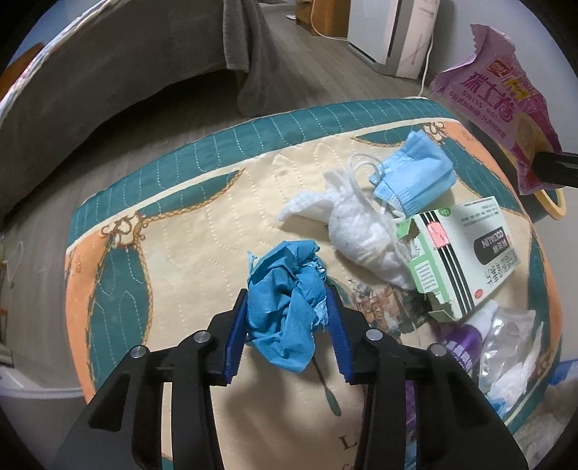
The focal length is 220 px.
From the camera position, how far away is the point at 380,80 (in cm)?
67.5

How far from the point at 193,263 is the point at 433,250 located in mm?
155

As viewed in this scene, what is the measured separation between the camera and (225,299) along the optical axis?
13.6 centimetres

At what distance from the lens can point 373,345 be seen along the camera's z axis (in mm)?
70

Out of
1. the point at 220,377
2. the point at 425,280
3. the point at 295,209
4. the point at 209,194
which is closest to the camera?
the point at 220,377

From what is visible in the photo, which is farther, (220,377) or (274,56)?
(274,56)

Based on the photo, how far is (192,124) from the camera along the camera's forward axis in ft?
1.798

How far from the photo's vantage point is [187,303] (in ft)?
0.439

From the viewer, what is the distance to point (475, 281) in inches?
4.08

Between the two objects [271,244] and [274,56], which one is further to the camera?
[274,56]

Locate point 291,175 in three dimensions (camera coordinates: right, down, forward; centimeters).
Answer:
(0.1, -4.9, 16.8)

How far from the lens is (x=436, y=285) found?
104mm

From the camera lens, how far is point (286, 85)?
2.066 ft

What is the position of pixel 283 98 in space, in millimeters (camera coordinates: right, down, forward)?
(-19, -430, 590)

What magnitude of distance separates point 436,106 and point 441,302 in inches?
10.75

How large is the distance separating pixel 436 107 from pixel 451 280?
0.815ft

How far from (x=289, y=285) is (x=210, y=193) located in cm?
9.9

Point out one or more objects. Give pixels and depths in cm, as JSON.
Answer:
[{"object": "crumpled blue paper wad", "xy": [285, 300], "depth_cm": 10.3}, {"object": "green-and-white medicine box", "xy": [459, 253], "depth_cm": 11.1}, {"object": "patterned cushion", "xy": [180, 231], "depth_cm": 15.1}, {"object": "blue face mask", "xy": [415, 173], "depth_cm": 14.8}, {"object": "white tissue wad", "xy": [361, 231], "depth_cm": 12.4}, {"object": "purple bottle", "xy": [462, 343], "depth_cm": 9.3}]
